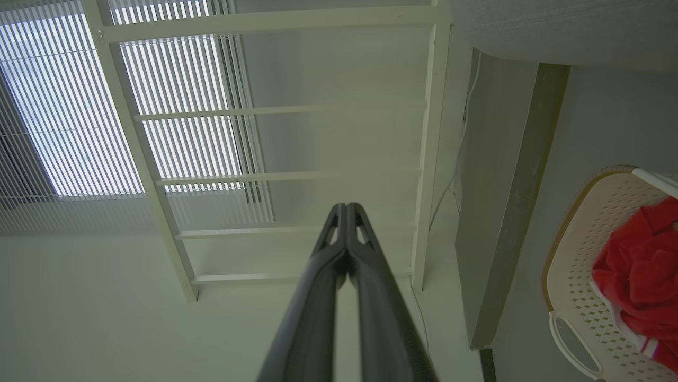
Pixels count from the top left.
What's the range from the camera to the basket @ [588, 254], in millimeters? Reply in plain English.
From where the picture was taken, the basket @ [588, 254] is about 426 mm away.
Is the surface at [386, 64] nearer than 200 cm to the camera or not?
Yes
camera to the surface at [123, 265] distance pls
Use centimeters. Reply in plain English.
The camera is separated from the surface at [123, 265] by 109.9 cm.
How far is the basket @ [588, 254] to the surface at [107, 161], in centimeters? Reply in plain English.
As the crow flies, the basket @ [588, 254] to the surface at [107, 161] is 159.1 cm.
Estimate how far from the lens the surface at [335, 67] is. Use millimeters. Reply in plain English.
The surface at [335, 67] sits 906 mm from the camera.
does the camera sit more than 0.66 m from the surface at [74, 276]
Yes
